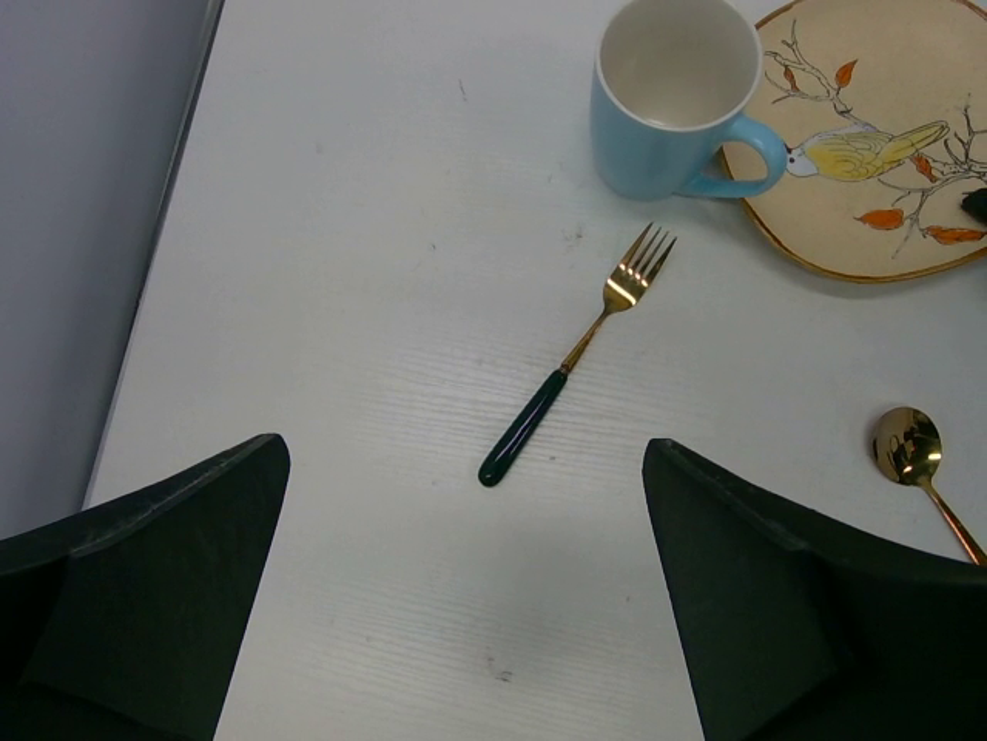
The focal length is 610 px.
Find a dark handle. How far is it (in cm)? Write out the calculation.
Location: (529, 420)
Endpoints: (483, 484), (560, 370)
Span in the image = sqrt((560 - 483)**2 + (484 - 370)**2) = 138 px
Physical span ~ 8.3 cm
Depth = focal length * physical span / span in the image = 610 * 8.3 / 138 = 36.7 cm
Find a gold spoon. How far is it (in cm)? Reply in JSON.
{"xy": [913, 454], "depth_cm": 33.7}
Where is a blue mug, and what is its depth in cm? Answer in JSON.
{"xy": [671, 93], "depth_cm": 36.0}
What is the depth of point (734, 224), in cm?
38.2
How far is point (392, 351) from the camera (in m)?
0.387
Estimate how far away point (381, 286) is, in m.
0.395
